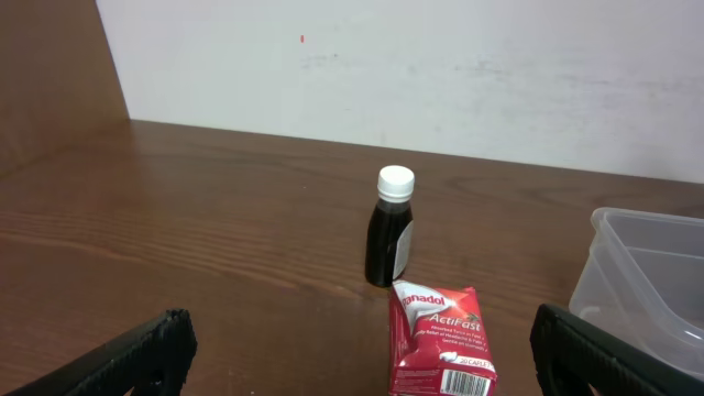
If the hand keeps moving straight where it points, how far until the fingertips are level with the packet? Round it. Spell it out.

ten centimetres

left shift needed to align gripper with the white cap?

nope

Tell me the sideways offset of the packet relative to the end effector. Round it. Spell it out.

right six centimetres

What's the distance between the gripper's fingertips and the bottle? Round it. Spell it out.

twenty-two centimetres

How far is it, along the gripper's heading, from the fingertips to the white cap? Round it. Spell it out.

twenty centimetres

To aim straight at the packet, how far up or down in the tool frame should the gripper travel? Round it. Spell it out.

down thirteen centimetres

